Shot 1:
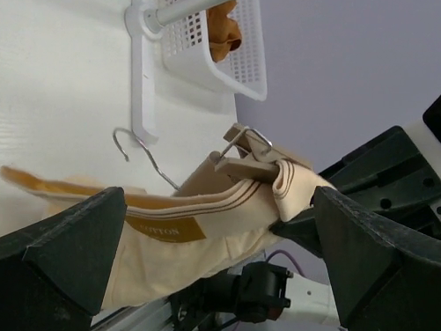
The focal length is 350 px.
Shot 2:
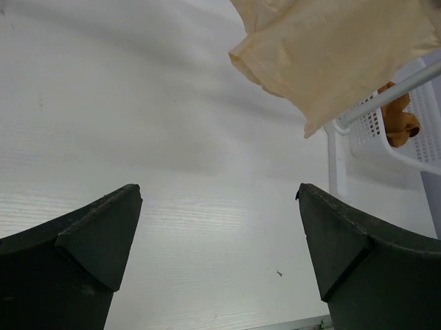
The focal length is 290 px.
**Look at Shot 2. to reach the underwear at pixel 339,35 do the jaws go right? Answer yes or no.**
Yes.

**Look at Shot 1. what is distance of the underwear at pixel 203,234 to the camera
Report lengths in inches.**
The underwear at pixel 203,234 has a depth from the camera of 7.9 inches.

